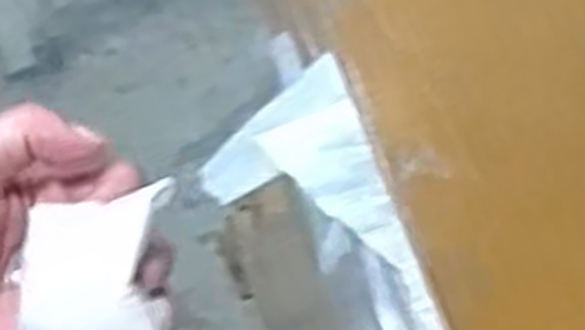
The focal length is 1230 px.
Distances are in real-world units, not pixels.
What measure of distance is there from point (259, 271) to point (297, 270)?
47mm

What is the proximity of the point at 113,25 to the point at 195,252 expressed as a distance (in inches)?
10.57

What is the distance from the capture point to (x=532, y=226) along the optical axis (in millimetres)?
616

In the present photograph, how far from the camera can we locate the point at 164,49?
53.61 inches

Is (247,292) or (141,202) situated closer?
(141,202)

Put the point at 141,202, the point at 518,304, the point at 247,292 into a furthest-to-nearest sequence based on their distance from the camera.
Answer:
the point at 247,292 → the point at 518,304 → the point at 141,202

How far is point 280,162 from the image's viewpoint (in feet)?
2.113

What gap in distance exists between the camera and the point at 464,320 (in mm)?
610

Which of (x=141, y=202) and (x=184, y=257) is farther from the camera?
(x=184, y=257)

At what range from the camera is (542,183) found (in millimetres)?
620

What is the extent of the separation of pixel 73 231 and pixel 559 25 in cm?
31.2

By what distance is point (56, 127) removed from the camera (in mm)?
443

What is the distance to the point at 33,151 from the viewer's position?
0.445 meters

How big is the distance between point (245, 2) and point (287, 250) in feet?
1.043

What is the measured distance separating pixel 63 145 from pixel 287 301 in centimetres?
74.3

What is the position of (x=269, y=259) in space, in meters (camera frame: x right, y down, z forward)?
(-0.021, 0.091, 1.197)

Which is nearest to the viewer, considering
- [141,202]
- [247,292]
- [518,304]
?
[141,202]

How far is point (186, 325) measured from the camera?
1284 millimetres

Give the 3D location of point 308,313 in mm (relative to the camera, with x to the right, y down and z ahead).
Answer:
(15, 137, 1147)

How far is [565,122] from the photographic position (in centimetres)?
62.2

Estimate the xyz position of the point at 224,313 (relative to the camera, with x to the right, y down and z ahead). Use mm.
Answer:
(-68, 150, 1264)
